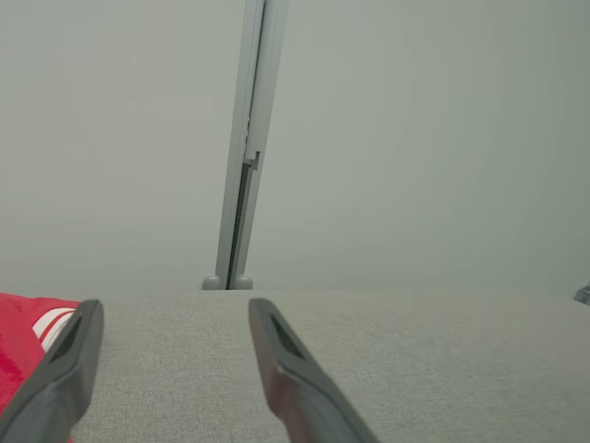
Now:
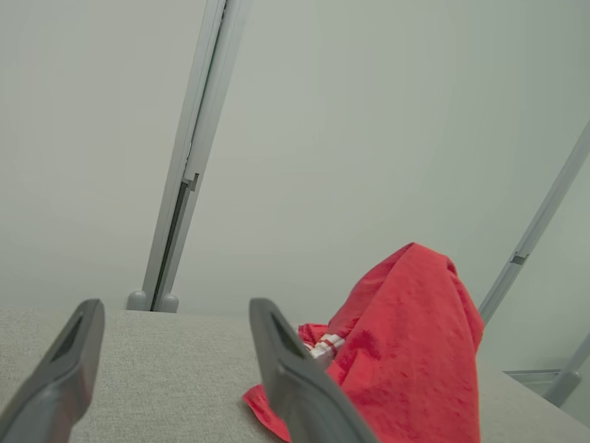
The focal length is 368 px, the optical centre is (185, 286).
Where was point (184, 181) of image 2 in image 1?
[246, 161]
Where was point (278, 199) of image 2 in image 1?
[347, 164]
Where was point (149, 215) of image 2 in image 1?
[215, 199]
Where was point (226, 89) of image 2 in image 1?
[278, 60]
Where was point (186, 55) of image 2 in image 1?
[233, 35]
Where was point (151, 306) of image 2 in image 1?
[226, 288]
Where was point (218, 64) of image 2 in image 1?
[267, 37]
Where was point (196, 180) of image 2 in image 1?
[257, 158]
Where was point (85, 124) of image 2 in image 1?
[145, 121]
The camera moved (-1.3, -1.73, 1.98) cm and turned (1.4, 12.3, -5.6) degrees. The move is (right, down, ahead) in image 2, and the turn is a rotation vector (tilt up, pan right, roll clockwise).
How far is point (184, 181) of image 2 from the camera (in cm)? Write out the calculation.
Same point in image 1: (246, 161)
Lens distortion: small
Corrected for the turn = (246, 161) rotated by (-1.4, -12.3, 5.6) degrees = (178, 175)
Shift in x = 178 - 184 = -6 px, too small to triangulate
Depth by eye ≈ 70.4 cm
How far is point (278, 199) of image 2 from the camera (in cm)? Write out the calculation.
Same point in image 1: (347, 164)
Lens distortion: small
Corrected for the turn = (347, 164) rotated by (-1.4, -12.3, 5.6) degrees = (269, 193)
Shift in x = 269 - 278 = -9 px, too small to triangulate
Depth by eye ≈ 76.3 cm
